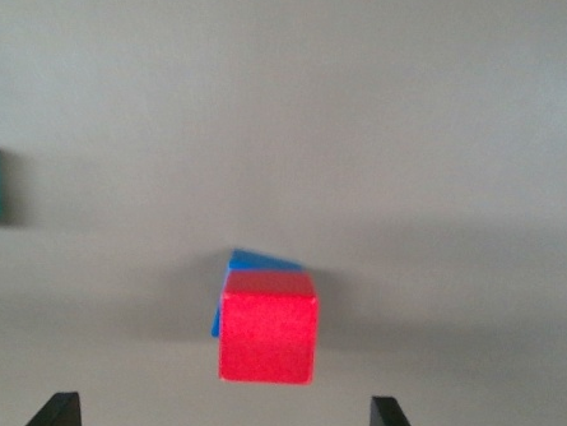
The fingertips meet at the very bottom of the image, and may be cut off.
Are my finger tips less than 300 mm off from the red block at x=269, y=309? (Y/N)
Y
